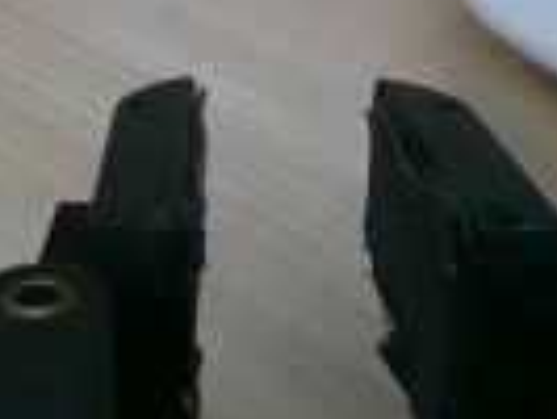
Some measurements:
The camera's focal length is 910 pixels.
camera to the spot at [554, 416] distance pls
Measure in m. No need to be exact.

0.08 m.

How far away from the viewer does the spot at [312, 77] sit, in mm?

155 mm.

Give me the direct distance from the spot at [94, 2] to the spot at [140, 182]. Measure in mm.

97 mm.

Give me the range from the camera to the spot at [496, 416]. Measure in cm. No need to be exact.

8 cm.

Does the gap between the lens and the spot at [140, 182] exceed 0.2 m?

No.

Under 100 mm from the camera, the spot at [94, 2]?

No.

